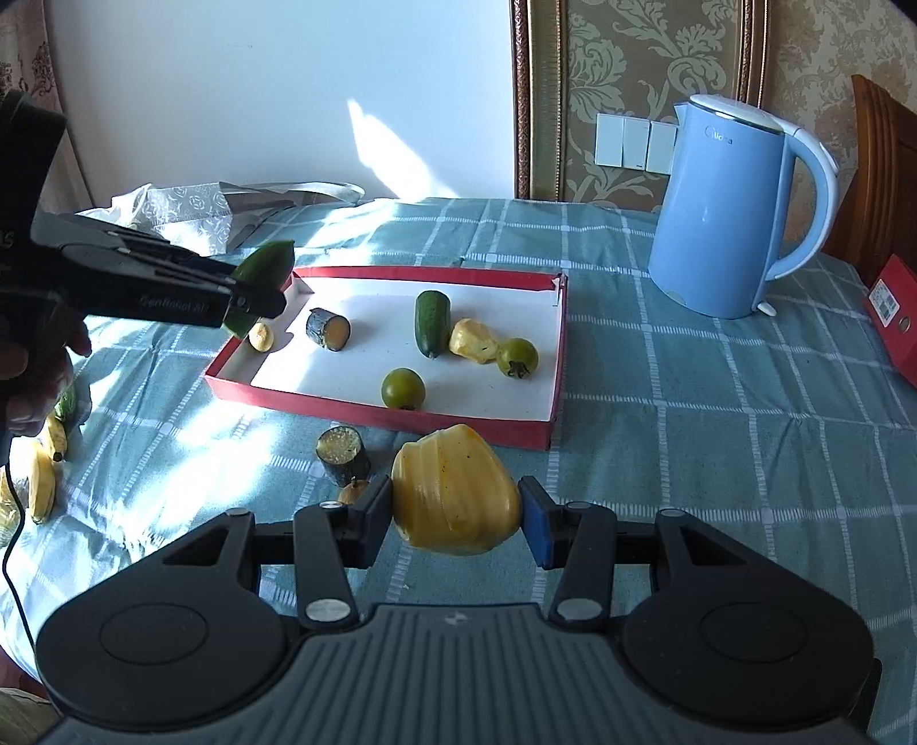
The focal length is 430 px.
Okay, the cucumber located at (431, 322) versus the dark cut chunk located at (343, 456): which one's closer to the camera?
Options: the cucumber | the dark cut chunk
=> the dark cut chunk
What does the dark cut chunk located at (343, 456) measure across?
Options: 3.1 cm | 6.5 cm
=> 3.1 cm
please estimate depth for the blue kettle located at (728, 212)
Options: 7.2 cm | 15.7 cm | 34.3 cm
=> 34.3 cm
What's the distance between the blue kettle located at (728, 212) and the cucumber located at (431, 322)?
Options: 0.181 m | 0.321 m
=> 0.321 m
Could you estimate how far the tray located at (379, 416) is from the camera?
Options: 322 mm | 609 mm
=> 322 mm
